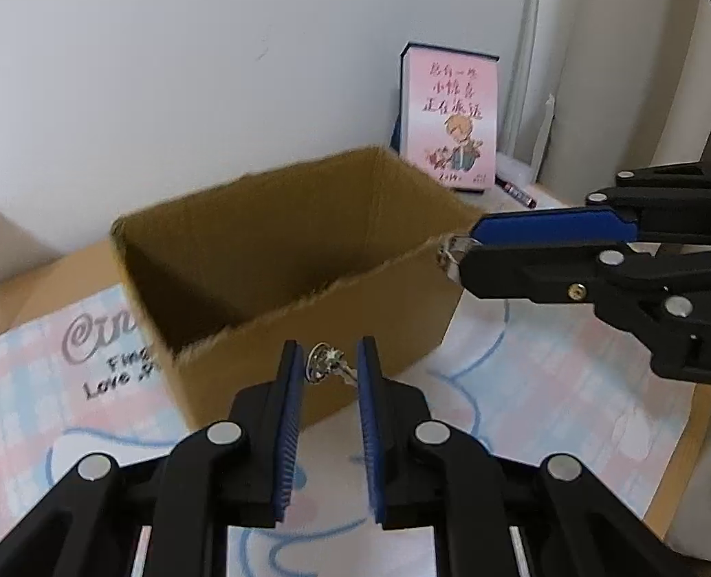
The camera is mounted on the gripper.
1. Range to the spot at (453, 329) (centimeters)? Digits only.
31.8
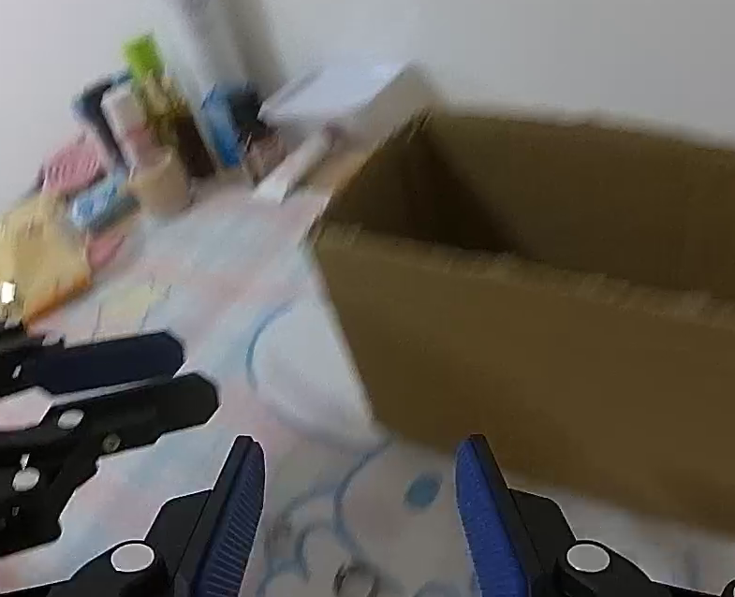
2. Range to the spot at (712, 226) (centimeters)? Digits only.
20.2
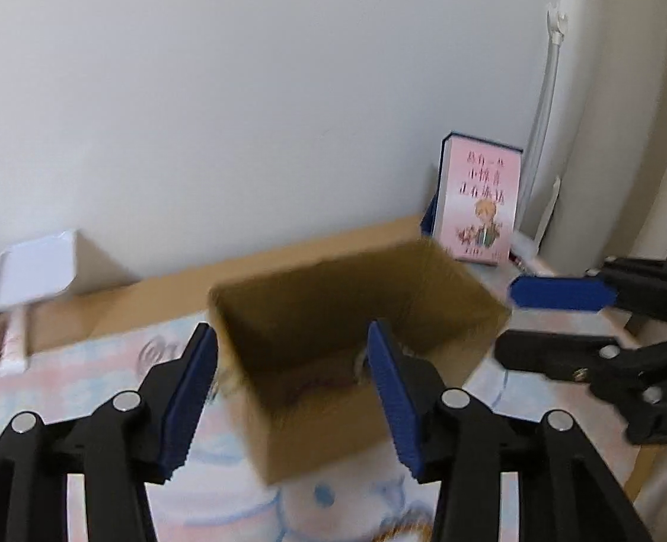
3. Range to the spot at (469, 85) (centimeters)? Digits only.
48.2
